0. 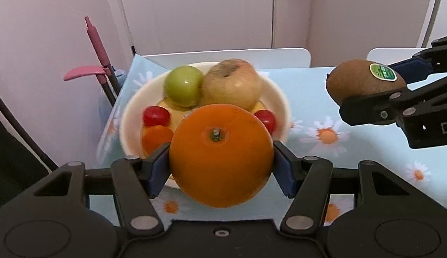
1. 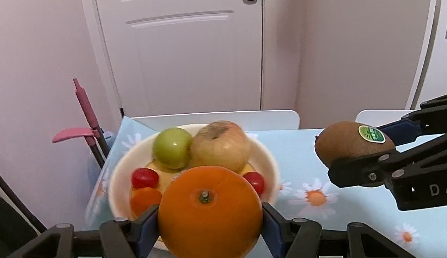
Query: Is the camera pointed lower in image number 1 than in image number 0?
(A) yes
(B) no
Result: (B)
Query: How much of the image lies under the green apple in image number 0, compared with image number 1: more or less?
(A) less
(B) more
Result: (B)
